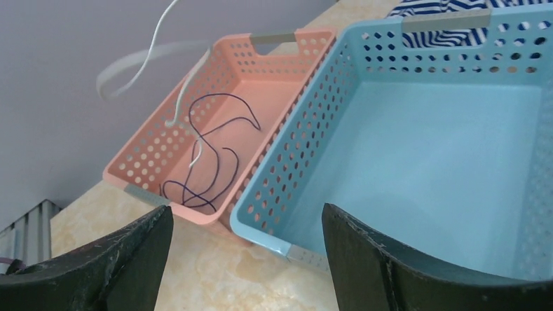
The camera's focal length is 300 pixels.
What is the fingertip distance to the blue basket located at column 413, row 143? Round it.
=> about 0.26 m
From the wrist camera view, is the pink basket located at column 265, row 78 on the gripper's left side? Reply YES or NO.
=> NO
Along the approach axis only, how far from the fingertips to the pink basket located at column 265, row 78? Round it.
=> about 0.36 m
